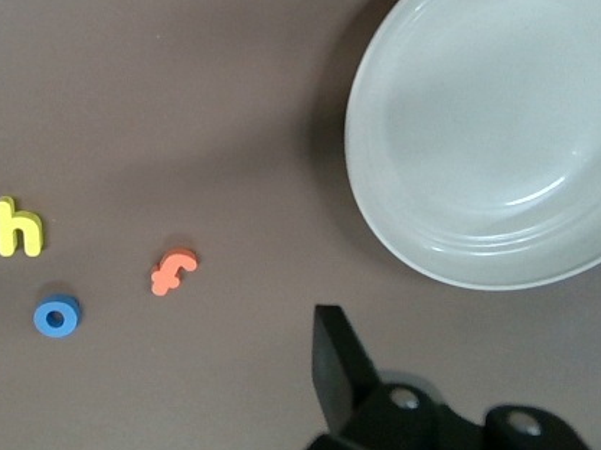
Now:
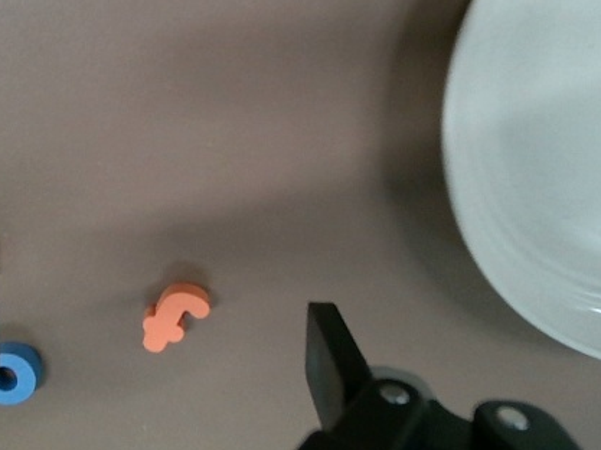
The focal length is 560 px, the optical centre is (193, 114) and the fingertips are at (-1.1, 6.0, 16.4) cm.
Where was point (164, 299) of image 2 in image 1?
[165, 259]
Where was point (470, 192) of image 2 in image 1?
[360, 168]
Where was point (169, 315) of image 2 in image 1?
[169, 269]
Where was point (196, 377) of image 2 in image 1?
[189, 311]
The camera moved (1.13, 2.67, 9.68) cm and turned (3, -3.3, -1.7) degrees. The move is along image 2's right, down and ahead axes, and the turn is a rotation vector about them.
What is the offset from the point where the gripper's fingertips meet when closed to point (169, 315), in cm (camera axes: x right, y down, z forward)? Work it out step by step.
Same point in image 1: (169, 269)
Lens distortion: small
Corrected for the turn = (169, 269) rotated by (-3, 3.3, 1.7) degrees = (196, 301)
Parallax in x = 196 - 169 = 27 px
Pixels from centre = 196 - 193 = 3 px
Depth = (focal length · move right - pixels from centre · move ahead) / parallax = (560 · 1.13 - 3 · 9.68) / 27 = (632.8 - 29.04) / 27 = 603.76 / 27 = 22.4 cm
Right of the camera = (x - centre x) · depth / focal length = (169 - 193) · 22.4 / 560 = -1.0 cm
Down from the camera = (y - centre y) · depth / focal length = (315 - 114) · 22.4 / 560 = 8.0 cm
Offset = (right, down, depth) - fingertips = (-1.0, 8.0, 22.4) - (-1.1, 6.0, 16.4) = (0.1, 2.0, 6.0) cm
If I closed now, would that point be between the fingertips? no
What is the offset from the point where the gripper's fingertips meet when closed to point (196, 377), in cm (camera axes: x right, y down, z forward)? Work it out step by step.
Same point in image 1: (189, 311)
Lens distortion: small
Corrected for the turn = (189, 311) rotated by (-3, 3.3, 1.7) degrees = (215, 345)
Parallax in y = 345 - 377 = -32 px
Pixels from centre = 345 - 114 = 231 px
Depth = (focal length · move down - pixels from centre · move ahead) / parallax = (560 · 2.67 - 231 · 9.68) / (-32) = (1495.2 - 2236.08) / (-32) = -740.88 / (-32) = 23.2 cm
Right of the camera = (x - centre x) · depth / focal length = (196 - 193) · 23.2 / 560 = 0.1 cm
Down from the camera = (y - centre y) · depth / focal length = (377 - 114) · 23.2 / 560 = 10.9 cm
Offset = (right, down, depth) - fingertips = (0.1, 10.9, 23.2) - (-1.1, 6.0, 16.4) = (1.2, 4.9, 6.8) cm
If I closed now, would that point be between the fingertips? no
